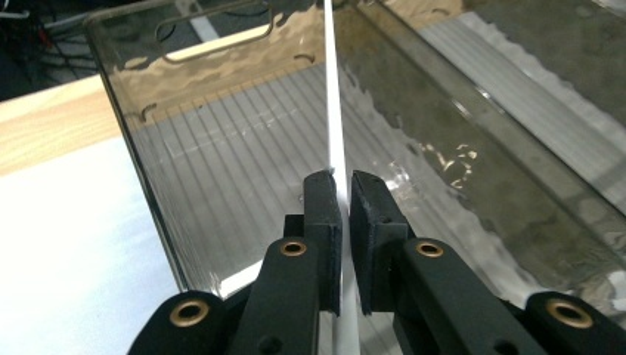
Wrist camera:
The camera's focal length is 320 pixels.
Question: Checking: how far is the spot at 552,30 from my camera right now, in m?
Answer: It's roughly 0.271 meters from the lens.

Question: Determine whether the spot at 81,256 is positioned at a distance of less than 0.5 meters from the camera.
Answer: Yes

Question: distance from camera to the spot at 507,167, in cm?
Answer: Looks like 15.8 centimeters.

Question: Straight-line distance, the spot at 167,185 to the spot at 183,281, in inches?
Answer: The distance is about 4.7 inches.

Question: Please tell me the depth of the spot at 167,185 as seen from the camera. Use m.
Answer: It's roughly 0.214 meters from the lens.

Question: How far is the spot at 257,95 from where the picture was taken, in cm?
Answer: Depth: 25.8 centimeters.

